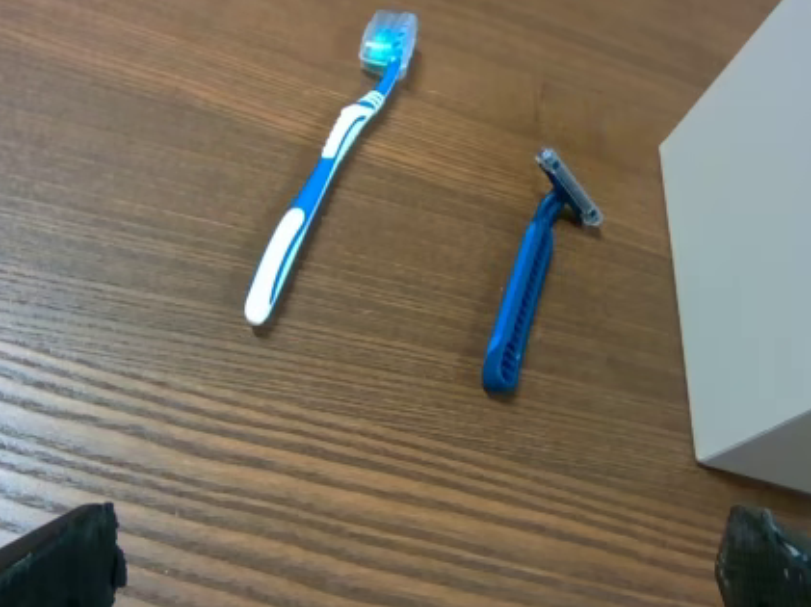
fingers to the blue-and-white toothbrush at (390,35) how far
A rough figure will do. Say it as you would aloud.
eleven inches
how far the blue razor at (509,340) from gripper fingers
A rough figure will do. Say it as you would aloud.
six inches
